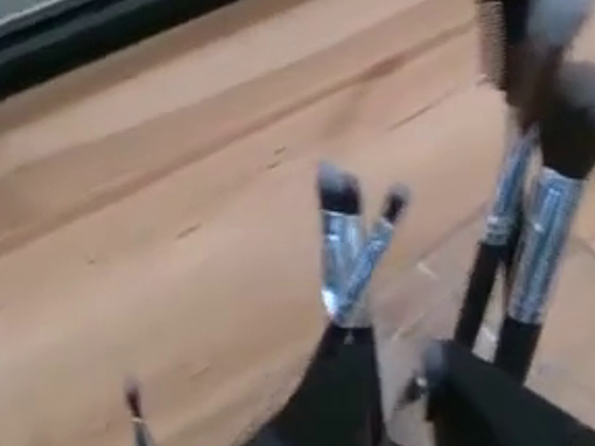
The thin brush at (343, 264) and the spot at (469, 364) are 0.066 meters apart.
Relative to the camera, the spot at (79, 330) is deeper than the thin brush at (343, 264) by 0.096 meters.
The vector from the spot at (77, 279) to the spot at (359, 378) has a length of 0.194 meters.
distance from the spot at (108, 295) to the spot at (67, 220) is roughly 0.036 meters
